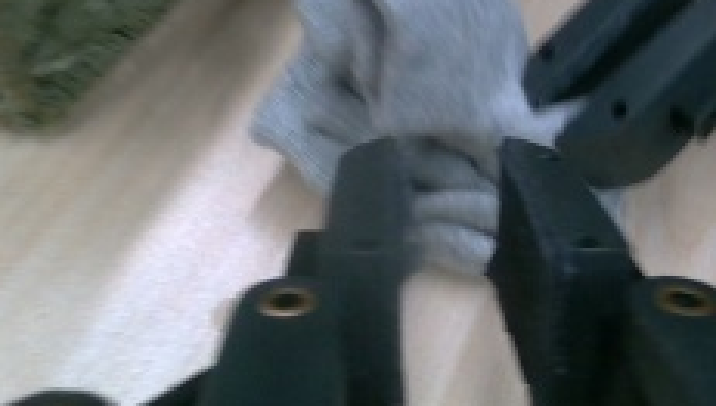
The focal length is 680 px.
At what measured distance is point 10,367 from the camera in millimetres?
118

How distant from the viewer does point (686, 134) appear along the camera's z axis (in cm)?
11.8

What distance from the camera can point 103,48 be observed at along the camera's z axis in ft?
0.455

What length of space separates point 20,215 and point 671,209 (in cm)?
13.9

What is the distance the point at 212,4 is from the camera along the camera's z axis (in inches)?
6.26

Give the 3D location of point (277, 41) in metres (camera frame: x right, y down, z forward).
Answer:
(-0.019, -0.038, 0.157)

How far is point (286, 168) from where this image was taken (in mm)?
143

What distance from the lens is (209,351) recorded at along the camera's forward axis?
0.124m

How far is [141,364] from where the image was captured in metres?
0.121

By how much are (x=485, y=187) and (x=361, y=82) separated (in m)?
0.029

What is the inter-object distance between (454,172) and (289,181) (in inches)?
1.56

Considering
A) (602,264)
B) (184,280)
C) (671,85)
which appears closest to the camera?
(602,264)

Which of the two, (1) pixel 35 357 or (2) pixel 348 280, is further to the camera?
(1) pixel 35 357

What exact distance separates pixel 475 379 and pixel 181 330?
0.056m

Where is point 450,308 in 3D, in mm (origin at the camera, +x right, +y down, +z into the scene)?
(18, 20, 133)

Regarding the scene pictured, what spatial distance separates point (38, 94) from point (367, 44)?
0.066m

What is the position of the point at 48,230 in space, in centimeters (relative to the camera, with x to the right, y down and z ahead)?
(-5.8, 0.5, 12.9)

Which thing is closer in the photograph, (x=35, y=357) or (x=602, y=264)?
(x=602, y=264)

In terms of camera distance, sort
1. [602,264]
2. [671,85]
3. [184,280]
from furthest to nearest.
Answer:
[184,280] → [671,85] → [602,264]

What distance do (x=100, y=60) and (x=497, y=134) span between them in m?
0.084

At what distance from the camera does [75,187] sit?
0.438 feet

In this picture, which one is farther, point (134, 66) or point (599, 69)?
point (134, 66)

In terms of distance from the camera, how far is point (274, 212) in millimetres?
138
